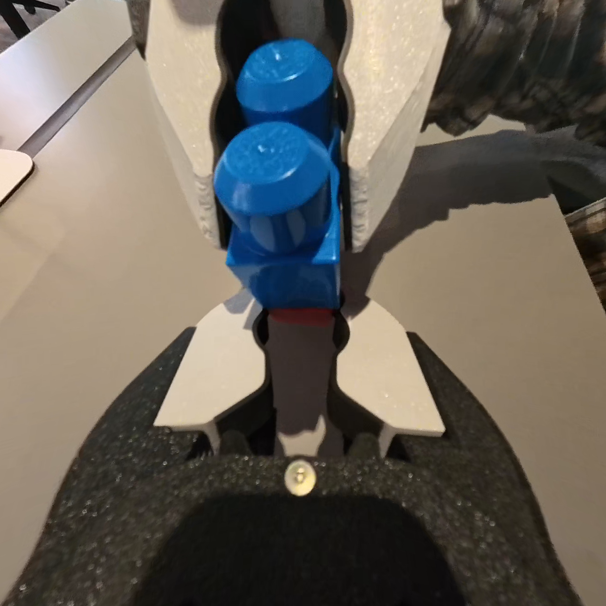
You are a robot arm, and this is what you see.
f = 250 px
In this image, which is closer: point (33,39) or point (124,419)? Tell me briefly.
Point (124,419), it seems.

Guess how far point (180,251) is from the lens. Tell me briefly.
23.4 cm, roughly.

How far does the camera sit from point (14,386)? Tell me briefly.
17.8 cm or so.

Quick one: depth of point (550,334)? Tell me briefly.
Maybe 20.9 cm.

nearer the camera? point (220,160) or point (577,363)
Tell me briefly.
Point (220,160), by the look of it.

Please estimate how far point (577,363) lies from point (220,160). Tell me briefly.
Around 28.4 cm, point to point.

